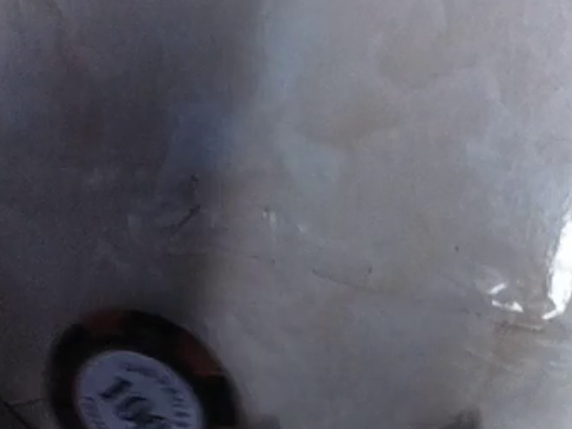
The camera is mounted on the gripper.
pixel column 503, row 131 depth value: 4 in
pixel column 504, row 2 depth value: 3 in
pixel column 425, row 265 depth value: 4 in
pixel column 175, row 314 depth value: 4 in
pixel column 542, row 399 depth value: 4 in
